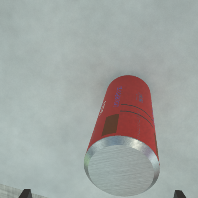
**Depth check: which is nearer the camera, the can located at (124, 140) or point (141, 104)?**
The can located at (124, 140).

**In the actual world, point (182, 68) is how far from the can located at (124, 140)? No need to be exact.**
Approximately 14 centimeters.

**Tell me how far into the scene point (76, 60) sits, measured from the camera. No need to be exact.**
Approximately 27 centimeters.

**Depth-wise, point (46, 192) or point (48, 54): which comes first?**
Point (48, 54).

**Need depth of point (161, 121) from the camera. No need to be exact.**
Approximately 28 centimeters.

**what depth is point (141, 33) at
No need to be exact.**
Approximately 24 centimeters.

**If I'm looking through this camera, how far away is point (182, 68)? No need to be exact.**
Approximately 25 centimeters.

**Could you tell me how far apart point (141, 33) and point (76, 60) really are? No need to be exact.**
Approximately 8 centimeters.

